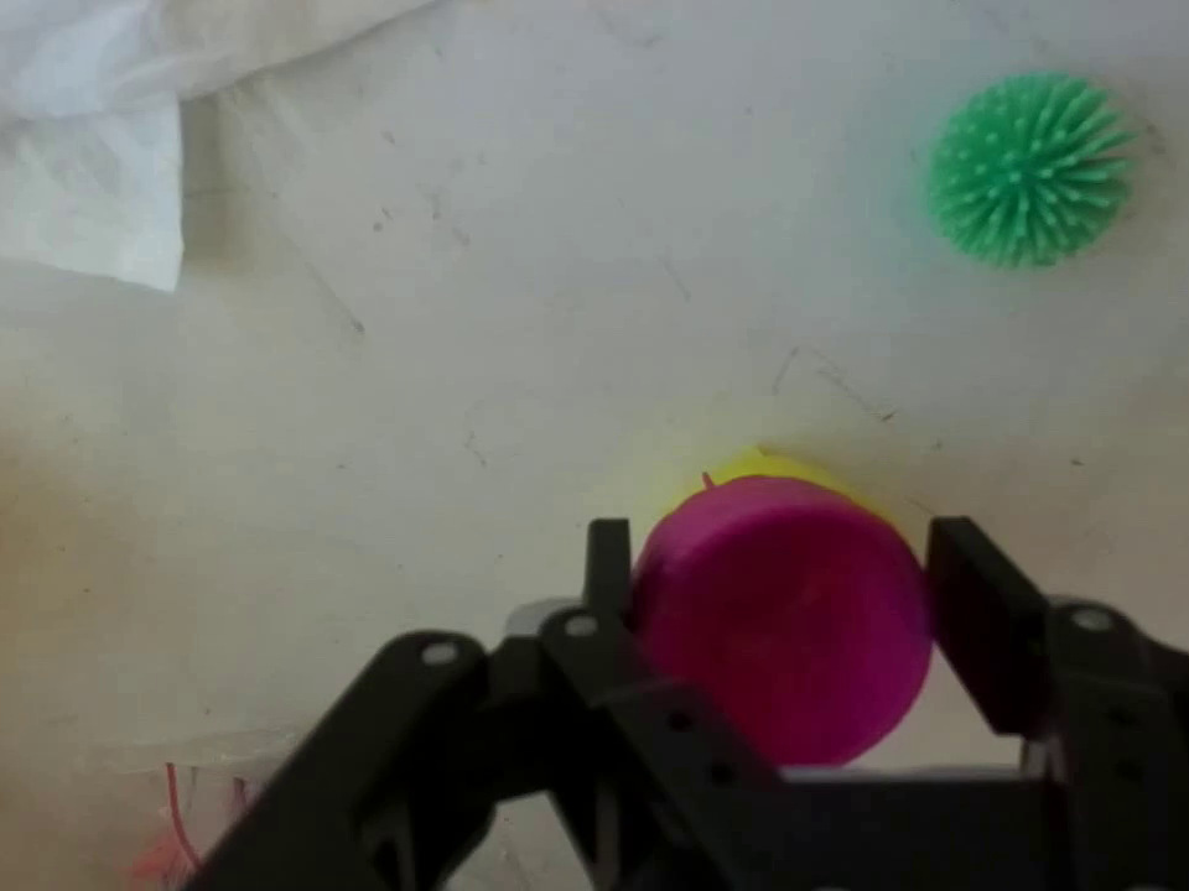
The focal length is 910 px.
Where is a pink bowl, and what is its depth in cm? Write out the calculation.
Pixel: (787, 631)
Endpoints: (670, 511), (910, 708)
Apparent size = sqrt((910 - 670)^2 + (708 - 511)^2) = 310 px
Actual size ≈ 6.3 cm
Depth = focal length * actual size / apparent size = 910 * 6.3 / 310 = 18.5 cm
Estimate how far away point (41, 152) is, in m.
0.173
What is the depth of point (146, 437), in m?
0.206
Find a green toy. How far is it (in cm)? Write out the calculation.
Pixel: (1032, 171)
Endpoints: (928, 154), (1128, 183)
Apparent size = sqrt((1128 - 928)^2 + (183 - 154)^2) = 202 px
Actual size ≈ 4.0 cm
Depth = focal length * actual size / apparent size = 910 * 4.0 / 202 = 18.0 cm
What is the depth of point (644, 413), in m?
0.218
